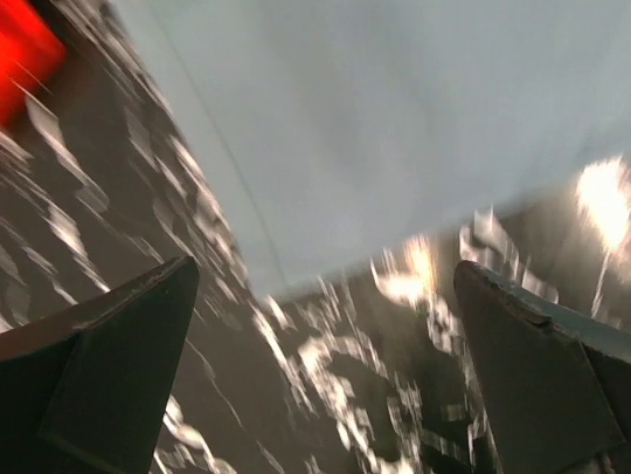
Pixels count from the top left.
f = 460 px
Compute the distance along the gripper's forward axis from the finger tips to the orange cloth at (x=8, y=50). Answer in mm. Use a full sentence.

For the fingertips to be even with the orange cloth at (x=8, y=50), the arm must advance 149 mm.

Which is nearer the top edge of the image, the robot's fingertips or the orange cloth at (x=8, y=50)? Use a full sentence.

The orange cloth at (x=8, y=50) is nearer the top of the image than the robot's fingertips.

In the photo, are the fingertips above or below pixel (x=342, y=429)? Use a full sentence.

In the photo, the fingertips are above pixel (x=342, y=429).

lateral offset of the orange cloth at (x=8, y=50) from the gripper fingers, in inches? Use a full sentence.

The left-right offset of the orange cloth at (x=8, y=50) with respect to the end effector is 7.1 in left.

